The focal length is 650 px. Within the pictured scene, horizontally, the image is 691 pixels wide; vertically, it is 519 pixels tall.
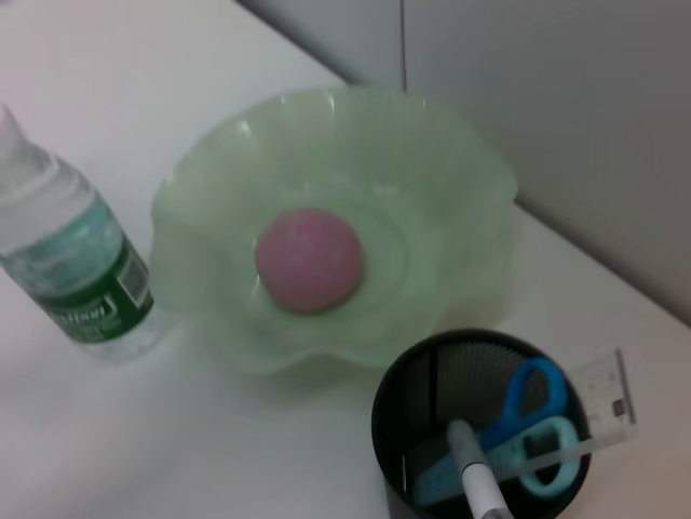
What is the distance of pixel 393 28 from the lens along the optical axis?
0.454m

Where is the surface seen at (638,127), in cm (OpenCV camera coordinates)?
(14.3, -6.7, 32.9)

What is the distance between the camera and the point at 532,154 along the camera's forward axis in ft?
1.343

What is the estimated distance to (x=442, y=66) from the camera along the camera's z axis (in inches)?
17.04

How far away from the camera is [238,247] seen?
435 mm

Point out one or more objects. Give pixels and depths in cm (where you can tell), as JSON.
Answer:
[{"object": "blue-handled scissors", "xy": [515, 429], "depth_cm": 26.1}, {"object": "clear ruler", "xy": [601, 403]}]

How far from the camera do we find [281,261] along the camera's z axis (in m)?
0.387

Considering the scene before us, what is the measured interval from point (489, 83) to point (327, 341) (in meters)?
0.186

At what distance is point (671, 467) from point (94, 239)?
31.5cm

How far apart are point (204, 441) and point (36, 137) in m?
0.315

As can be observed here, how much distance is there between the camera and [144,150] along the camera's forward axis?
0.517 meters

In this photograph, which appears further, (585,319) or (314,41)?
(314,41)

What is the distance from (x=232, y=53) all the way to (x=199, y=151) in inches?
7.44

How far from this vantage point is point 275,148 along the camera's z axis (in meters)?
0.452

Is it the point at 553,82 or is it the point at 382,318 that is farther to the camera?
the point at 382,318

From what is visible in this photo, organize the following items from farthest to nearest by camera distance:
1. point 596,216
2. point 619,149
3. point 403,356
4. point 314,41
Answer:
point 314,41 → point 596,216 → point 619,149 → point 403,356

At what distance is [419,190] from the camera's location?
1.463 ft

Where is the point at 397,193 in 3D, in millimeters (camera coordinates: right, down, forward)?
(31, -47, 455)
